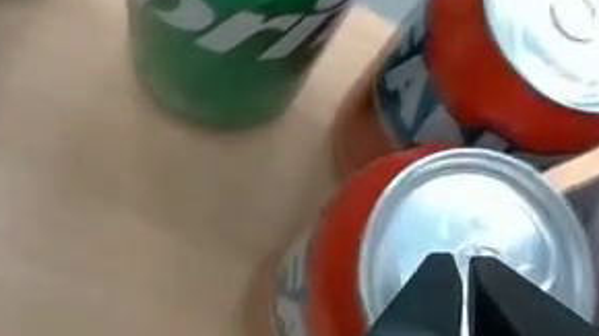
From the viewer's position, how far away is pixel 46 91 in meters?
0.248

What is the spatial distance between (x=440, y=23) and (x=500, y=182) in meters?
0.047

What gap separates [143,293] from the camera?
0.237 metres

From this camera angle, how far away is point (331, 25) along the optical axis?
0.185 m

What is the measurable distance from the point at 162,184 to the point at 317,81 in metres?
0.072

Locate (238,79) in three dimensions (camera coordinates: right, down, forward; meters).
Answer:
(-0.017, -0.026, 0.205)

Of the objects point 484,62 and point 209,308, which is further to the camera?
point 209,308

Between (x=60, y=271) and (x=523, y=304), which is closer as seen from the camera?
(x=523, y=304)

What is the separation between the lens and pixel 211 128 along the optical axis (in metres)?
0.253

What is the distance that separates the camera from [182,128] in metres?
0.255

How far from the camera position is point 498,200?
0.140 meters

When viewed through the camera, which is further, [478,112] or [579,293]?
[478,112]

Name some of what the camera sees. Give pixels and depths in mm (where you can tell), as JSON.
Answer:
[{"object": "upright orange can", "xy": [459, 252]}, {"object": "shelf", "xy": [69, 285], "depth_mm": 234}]

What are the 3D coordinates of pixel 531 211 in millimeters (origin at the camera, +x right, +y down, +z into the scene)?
(51, 9, 141)

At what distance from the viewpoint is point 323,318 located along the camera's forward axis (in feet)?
0.465

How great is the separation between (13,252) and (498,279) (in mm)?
185

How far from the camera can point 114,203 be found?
0.243 meters
